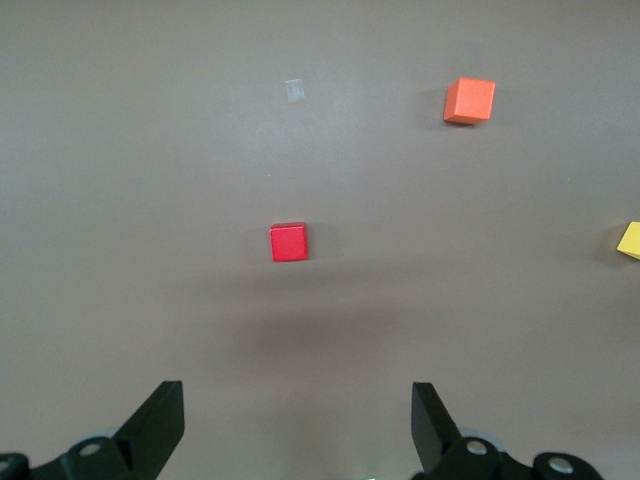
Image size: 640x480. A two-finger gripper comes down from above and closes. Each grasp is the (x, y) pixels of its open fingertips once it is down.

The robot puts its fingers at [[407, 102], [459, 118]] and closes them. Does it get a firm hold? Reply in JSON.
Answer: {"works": false, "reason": "finger_hits_object"}

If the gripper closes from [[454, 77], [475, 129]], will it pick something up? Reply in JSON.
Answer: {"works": true}

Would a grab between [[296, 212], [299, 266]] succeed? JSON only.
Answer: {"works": true}

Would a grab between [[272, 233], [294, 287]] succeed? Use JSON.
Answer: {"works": false, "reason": "finger_hits_object"}

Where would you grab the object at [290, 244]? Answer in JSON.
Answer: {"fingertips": [[266, 241], [314, 239]]}

